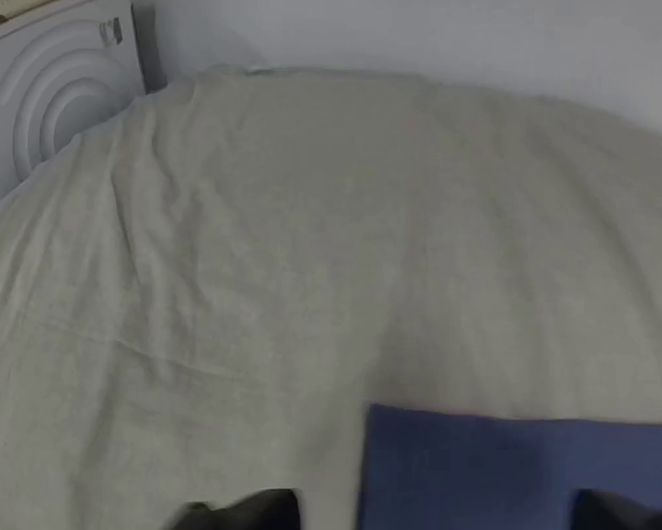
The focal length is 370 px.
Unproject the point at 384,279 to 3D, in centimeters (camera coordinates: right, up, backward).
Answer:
(4.0, -1.1, -28.1)

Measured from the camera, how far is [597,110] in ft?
2.067

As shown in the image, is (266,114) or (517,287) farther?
(266,114)

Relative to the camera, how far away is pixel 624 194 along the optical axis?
0.371m

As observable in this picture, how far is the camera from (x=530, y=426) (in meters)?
0.178

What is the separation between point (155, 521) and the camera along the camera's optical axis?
0.555ft

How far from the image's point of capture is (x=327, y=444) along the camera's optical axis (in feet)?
0.630

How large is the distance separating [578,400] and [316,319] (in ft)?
0.606

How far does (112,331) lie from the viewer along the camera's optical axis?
10.87 inches

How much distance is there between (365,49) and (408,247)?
2.553 feet

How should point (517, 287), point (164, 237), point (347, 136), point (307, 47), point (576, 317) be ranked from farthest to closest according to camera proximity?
point (307, 47) > point (347, 136) > point (164, 237) > point (517, 287) > point (576, 317)

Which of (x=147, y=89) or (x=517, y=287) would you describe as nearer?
(x=517, y=287)

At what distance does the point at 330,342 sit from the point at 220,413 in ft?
0.276

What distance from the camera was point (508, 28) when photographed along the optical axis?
706mm

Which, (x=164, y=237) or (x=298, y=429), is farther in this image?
(x=164, y=237)

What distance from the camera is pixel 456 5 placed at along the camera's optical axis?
72.3 cm

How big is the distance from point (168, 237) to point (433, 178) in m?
0.280

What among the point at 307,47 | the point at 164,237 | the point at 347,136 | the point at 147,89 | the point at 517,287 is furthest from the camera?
the point at 147,89

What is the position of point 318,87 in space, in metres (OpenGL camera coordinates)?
(-0.039, 0.351, -0.704)

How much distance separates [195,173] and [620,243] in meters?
0.485

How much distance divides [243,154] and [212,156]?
0.150ft

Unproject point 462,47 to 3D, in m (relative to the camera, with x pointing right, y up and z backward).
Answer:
(0.277, 0.537, -0.777)

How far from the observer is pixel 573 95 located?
726mm
